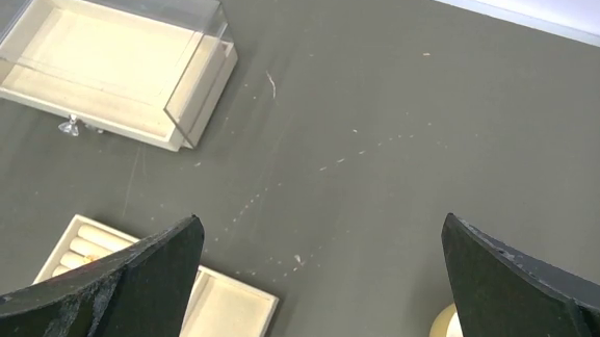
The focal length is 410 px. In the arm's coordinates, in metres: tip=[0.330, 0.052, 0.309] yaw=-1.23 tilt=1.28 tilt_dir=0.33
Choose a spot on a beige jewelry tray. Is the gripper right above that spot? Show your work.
Beige jewelry tray: pixel (230, 313)
Going straight down, the gripper lands at: (320, 302)
Error right in the picture ≈ -0.091 m
Error up in the picture ≈ -0.010 m
Picture right, in the arm's axes = (cos(yaw), sin(yaw)) = (cos(-1.23), sin(-1.23)) = (0.334, -0.942)
Picture up, in the arm's axes = (-sin(yaw), cos(yaw)) = (0.942, 0.334)
Move = error right * picture right + error up * picture up = -0.091 * (0.334, -0.942) + (-0.010) * (0.942, 0.334) = (-0.040, 0.082) m
Goal = tip + move = (0.330, 0.052) + (-0.040, 0.082) = (0.290, 0.134) m
Distance to move = sqrt((-0.040)^2 + 0.082^2) = 0.091 m
Lined up (within 0.02 m)? 0.091 >= 0.02, so no
